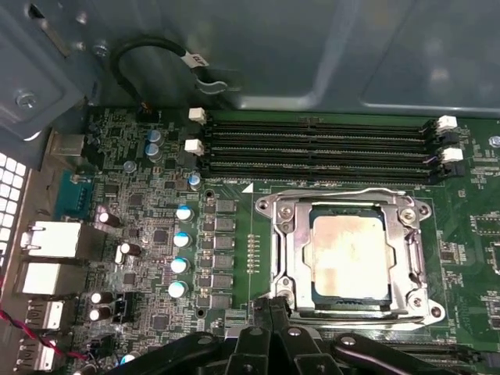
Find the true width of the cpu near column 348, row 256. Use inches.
1.8 inches
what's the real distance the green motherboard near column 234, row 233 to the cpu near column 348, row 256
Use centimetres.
6.3 centimetres
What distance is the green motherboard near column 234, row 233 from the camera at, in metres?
0.177 metres
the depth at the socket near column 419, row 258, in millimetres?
168 millimetres
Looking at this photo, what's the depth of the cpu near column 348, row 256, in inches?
6.5 inches
